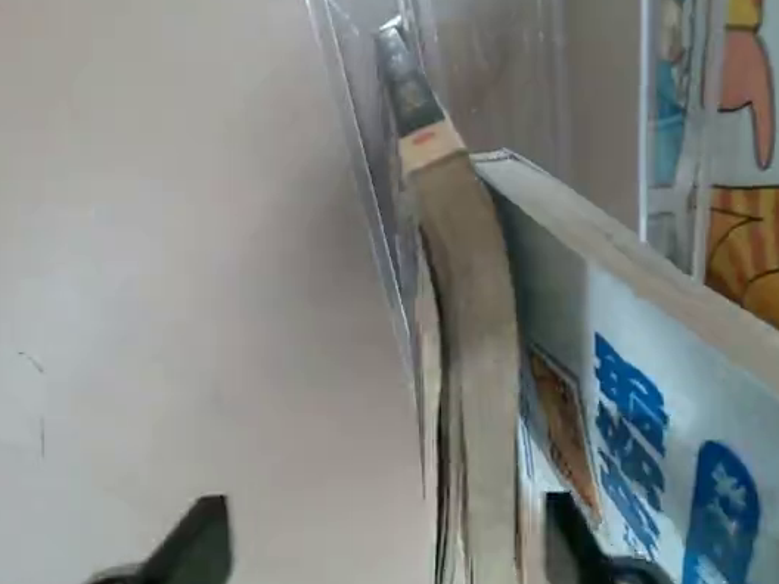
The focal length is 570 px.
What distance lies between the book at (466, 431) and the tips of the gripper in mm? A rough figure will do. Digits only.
28
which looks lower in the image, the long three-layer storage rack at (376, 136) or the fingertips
the fingertips
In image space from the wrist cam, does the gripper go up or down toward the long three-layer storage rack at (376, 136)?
up
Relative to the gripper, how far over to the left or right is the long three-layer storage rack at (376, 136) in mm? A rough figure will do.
17 left
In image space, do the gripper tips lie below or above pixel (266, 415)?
below
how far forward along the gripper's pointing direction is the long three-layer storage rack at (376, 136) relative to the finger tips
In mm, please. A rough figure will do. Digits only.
168
